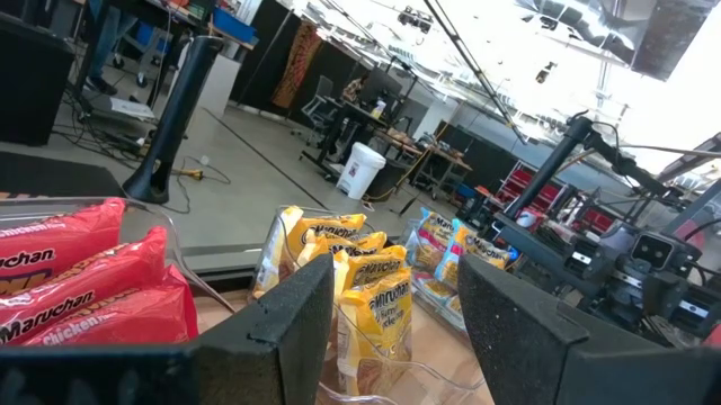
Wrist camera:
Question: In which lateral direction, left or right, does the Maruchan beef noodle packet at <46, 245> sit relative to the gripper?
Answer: left

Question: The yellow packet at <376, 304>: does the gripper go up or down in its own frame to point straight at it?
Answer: down

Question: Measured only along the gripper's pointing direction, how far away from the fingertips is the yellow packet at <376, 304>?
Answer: 0.183 meters

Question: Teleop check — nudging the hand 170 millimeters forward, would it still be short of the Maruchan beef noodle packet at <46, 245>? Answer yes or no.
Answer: no

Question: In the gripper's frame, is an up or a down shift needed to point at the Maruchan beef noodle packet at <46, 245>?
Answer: down

